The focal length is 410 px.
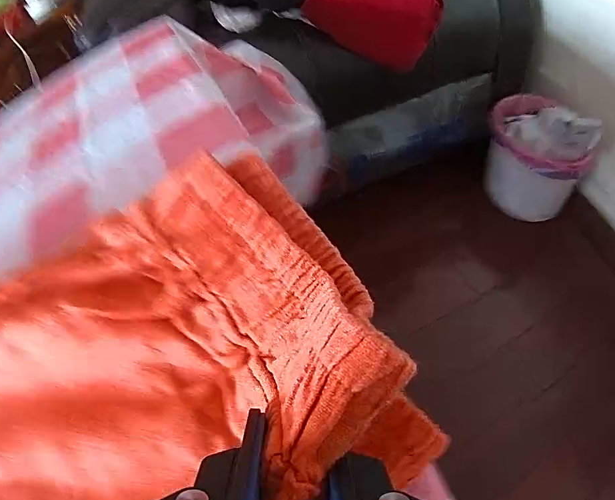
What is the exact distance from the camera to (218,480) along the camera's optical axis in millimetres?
76

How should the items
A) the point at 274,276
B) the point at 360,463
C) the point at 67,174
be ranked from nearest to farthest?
the point at 360,463 → the point at 274,276 → the point at 67,174

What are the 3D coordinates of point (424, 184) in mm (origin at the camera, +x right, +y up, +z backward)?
(289, 170, -992)

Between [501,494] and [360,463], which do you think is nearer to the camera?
[360,463]

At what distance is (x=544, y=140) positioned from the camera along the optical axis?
0.711 meters

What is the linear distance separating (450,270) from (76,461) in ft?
2.742

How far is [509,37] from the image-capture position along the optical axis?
70.8 cm

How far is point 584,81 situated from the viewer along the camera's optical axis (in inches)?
27.95

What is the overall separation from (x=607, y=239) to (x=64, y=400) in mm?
1106

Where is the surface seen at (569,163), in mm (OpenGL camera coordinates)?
(526, 197, -700)

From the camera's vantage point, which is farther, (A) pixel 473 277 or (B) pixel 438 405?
(A) pixel 473 277

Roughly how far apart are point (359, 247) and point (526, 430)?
53.1 centimetres

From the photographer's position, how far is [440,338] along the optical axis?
78.6 centimetres

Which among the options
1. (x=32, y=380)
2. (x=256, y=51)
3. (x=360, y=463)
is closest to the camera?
(x=360, y=463)

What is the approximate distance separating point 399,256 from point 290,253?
2.620 ft

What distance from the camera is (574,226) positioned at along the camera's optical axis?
87.3cm

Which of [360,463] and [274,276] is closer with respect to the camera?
[360,463]

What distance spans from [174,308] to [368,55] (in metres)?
0.589

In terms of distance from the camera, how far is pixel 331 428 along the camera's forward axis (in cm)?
9.0

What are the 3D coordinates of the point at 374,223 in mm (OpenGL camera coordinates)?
(155, 64, -954)

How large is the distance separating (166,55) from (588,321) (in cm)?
90.9

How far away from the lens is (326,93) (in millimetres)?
648

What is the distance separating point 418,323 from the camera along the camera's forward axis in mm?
809
